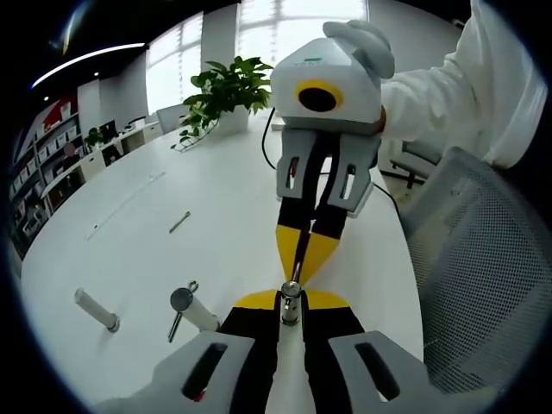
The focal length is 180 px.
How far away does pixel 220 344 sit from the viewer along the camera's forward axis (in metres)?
0.05

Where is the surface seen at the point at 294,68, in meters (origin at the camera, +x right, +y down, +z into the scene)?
(0.004, -0.076, 0.076)

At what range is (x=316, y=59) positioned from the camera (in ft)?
0.23

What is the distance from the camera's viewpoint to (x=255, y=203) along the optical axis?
0.30 meters

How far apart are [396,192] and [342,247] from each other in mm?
1968

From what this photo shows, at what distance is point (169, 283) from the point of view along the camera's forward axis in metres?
0.17

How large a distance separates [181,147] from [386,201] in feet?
2.34

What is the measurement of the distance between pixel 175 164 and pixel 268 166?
0.976 feet

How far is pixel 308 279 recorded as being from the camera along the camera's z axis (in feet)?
0.43

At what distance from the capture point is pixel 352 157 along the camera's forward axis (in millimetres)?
126

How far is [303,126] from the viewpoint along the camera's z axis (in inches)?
5.19

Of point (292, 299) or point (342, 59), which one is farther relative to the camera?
point (292, 299)

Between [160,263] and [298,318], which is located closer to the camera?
[298,318]

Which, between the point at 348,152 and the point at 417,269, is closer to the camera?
the point at 348,152

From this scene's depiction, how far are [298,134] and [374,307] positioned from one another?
18.3 centimetres

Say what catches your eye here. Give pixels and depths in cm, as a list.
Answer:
- potted plant [228, 86]: 58.8 cm
- upright metal pin [292, 304]: 12.3 cm

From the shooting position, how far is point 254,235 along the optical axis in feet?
0.79

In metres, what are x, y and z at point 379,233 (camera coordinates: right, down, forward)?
(0.137, 0.034, 0.246)
